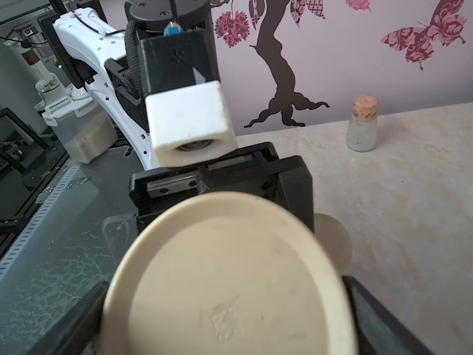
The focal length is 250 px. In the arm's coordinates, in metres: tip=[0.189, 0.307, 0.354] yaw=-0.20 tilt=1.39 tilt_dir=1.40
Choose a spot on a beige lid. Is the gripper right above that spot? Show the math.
Beige lid: pixel (227, 303)
Going straight down, the gripper lands at: (229, 294)
Gap right in the image ~ 0.003 m
Gap up in the image ~ -0.010 m
Image right, in the arm's axes = (cos(yaw), sin(yaw)) = (cos(-0.20), sin(-0.20)) = (0.980, -0.199)
Image up, in the arm's axes = (-sin(yaw), cos(yaw)) = (0.199, 0.980)
Move = gap right * image right + gap up * image up = 0.003 * (0.980, -0.199) + (-0.010) * (0.199, 0.980) = (0.001, -0.010) m
Goal = tip + move = (0.189, 0.307) + (0.001, -0.010) = (0.190, 0.297) m
Length of the move = sqrt(0.001**2 + (-0.010)**2) = 0.010 m
Lined up (within 0.02 m)? 0.010 < 0.02, so yes
